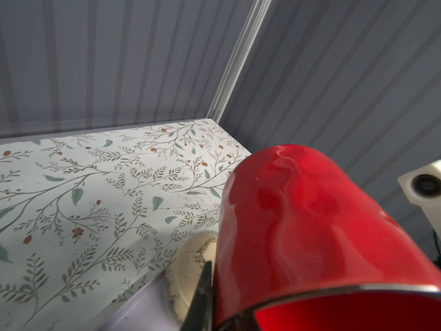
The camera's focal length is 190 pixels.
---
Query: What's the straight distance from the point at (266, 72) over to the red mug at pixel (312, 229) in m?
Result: 0.615
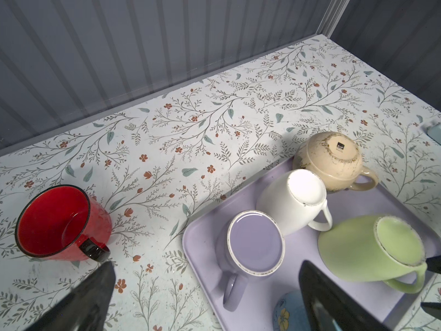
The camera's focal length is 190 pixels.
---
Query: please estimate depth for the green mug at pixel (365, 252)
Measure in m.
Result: 0.251
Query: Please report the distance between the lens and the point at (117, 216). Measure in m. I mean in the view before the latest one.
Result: 0.287
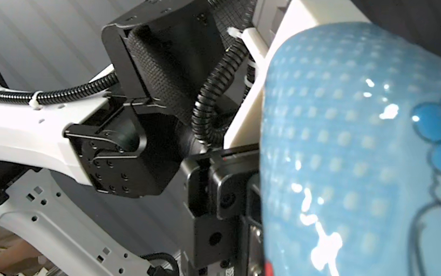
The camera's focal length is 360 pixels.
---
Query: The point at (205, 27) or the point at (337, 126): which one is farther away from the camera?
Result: point at (205, 27)
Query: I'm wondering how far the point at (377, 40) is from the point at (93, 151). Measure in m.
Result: 0.246
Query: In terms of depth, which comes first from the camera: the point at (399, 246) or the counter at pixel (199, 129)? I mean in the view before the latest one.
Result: point at (399, 246)
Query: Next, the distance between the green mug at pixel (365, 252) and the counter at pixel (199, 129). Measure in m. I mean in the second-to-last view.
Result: 0.343
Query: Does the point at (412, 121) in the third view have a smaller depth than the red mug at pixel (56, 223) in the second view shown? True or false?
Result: True
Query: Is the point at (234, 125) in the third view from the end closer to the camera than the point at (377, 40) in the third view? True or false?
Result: False
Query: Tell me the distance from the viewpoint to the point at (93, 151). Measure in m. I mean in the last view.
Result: 0.295
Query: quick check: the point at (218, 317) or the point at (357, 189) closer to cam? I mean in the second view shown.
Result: point at (218, 317)
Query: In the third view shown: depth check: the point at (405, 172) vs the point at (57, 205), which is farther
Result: point at (57, 205)
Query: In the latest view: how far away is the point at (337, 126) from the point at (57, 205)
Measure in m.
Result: 0.466
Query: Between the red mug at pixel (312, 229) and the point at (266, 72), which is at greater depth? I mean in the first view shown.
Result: point at (266, 72)
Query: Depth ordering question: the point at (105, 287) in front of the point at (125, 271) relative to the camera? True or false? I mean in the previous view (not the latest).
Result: True
